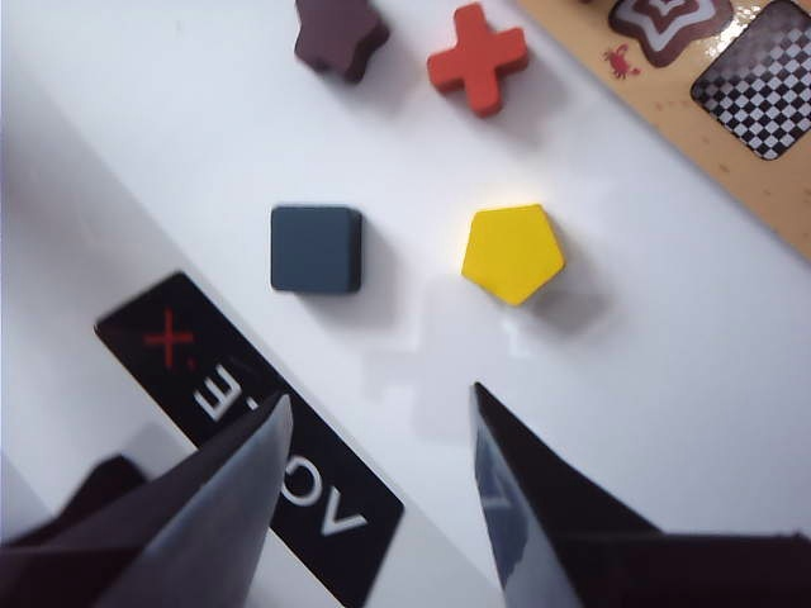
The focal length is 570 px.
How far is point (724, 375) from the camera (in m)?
0.200
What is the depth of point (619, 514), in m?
0.069
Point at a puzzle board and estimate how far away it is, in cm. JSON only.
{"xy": [725, 94], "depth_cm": 18.1}
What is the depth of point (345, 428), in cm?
23.6
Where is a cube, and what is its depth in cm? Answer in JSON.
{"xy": [313, 240], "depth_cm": 21.5}
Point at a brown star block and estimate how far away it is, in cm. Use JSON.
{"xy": [342, 32], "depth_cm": 20.8}
